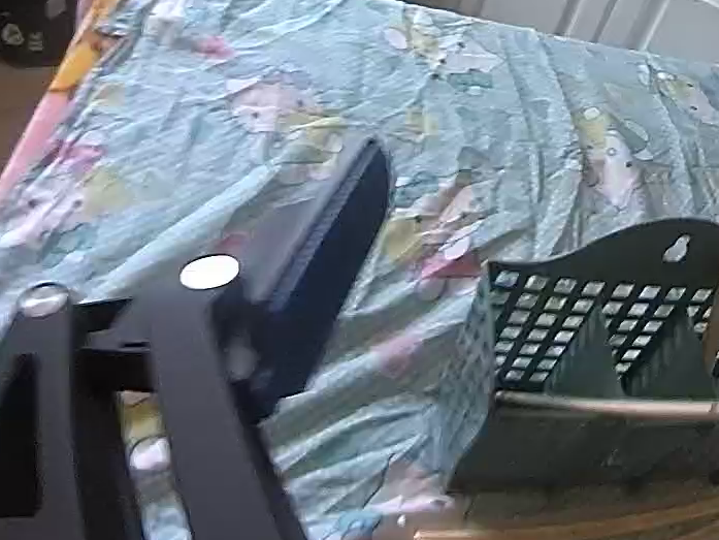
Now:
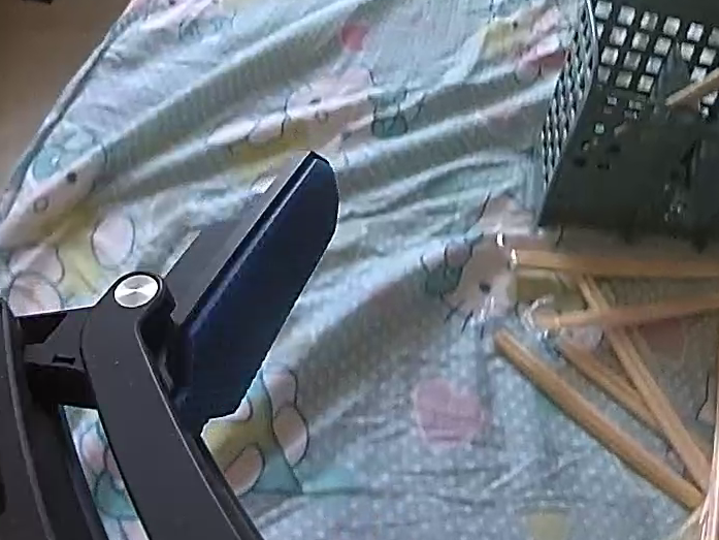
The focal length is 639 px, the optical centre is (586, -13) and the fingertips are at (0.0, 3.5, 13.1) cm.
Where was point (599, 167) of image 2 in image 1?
[508, 443]
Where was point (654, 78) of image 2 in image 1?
[573, 333]
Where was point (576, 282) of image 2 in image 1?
out of view
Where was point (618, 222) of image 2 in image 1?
[537, 484]
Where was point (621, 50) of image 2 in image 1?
[531, 313]
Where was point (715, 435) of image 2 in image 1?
out of view
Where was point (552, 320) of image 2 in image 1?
out of view
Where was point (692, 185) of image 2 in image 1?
[624, 443]
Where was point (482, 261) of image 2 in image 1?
out of view
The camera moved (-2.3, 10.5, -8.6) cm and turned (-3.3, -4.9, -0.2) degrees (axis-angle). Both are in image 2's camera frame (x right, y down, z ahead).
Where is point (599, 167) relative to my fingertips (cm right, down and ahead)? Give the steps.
Match in image 1: (508, 443)
Lens distortion: too large to triangulate
Depth by eye ≈ 33.6 cm
Right of the camera ≈ 0.7 cm
Down from the camera ≈ 9.7 cm
From the fingertips = (right, down, depth) - fingertips = (0.7, 9.7, 33.6) - (0.0, 3.5, 13.1) = (0.7, 6.2, 20.5) cm
Between the fingers? no
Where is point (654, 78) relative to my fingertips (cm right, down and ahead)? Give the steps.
Match in image 1: (573, 333)
Lens distortion: too large to triangulate
Depth by eye ≈ 39.3 cm
Right of the camera = (x - centre x) × depth / focal length = (654 - 586) × 39.3 / 639 = 4.2 cm
Down from the camera = (y - centre y) × depth / focal length = (78 - (-13)) × 39.3 / 639 = 5.6 cm
From the fingertips = (right, down, depth) - fingertips = (4.2, 5.6, 39.3) - (0.0, 3.5, 13.1) = (4.2, 2.1, 26.2) cm
Between the fingers? no
